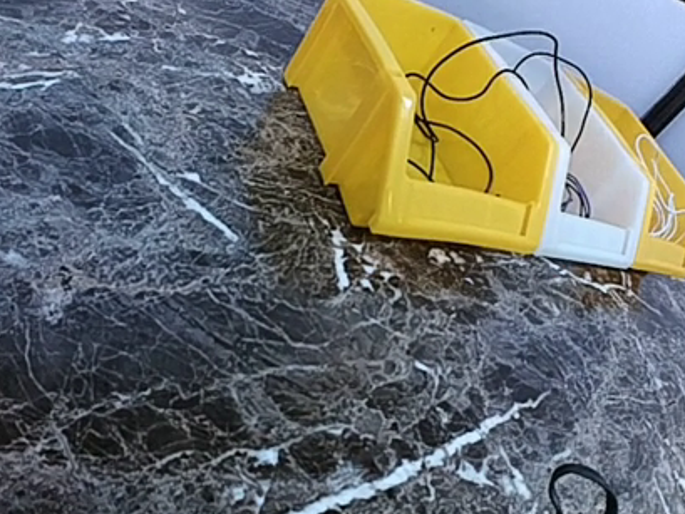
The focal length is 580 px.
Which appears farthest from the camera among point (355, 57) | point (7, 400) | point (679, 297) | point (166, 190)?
point (679, 297)

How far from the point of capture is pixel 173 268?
230 millimetres

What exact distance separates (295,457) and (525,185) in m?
0.213

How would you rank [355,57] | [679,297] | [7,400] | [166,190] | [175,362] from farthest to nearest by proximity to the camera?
[679,297]
[355,57]
[166,190]
[175,362]
[7,400]

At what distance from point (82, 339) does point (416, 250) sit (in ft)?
0.616

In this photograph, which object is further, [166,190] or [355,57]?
[355,57]

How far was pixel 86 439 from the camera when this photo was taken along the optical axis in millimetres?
167

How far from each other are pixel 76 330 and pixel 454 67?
306 mm

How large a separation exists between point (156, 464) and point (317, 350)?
8.7 centimetres

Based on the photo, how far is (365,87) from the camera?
0.955ft

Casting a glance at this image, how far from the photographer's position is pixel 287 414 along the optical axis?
0.212 metres

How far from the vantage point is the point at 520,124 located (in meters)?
0.336

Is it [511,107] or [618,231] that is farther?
[618,231]

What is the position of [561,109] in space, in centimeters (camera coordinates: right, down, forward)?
(18.2, -12.4, 44.5)

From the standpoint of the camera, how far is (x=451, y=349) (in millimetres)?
280

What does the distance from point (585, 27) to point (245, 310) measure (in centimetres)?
70.7

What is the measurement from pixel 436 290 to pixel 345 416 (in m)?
0.104

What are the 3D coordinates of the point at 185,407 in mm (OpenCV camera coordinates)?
(-55, 53, 193)

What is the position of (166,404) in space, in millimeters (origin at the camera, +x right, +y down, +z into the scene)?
(-62, 51, 190)

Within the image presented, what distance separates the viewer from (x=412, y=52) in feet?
1.299

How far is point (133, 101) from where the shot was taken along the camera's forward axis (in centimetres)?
28.3

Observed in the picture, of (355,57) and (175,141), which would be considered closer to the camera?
(175,141)

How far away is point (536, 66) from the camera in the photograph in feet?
1.455
